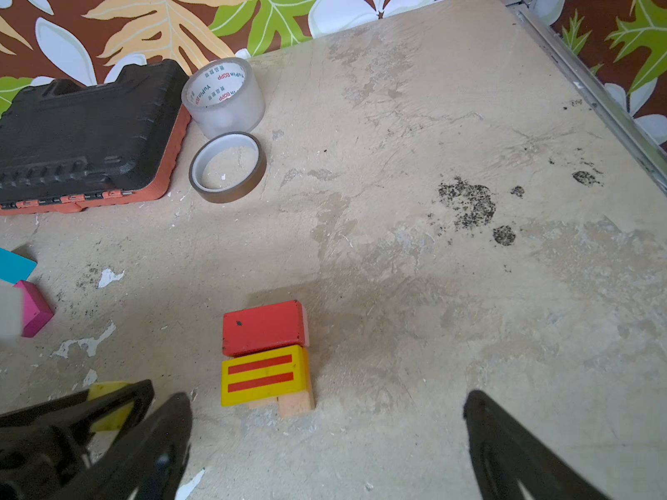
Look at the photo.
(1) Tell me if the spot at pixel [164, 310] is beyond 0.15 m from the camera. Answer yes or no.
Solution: Yes
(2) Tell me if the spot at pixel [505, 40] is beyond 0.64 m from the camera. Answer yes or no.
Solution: No
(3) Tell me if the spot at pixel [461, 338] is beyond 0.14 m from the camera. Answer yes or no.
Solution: Yes
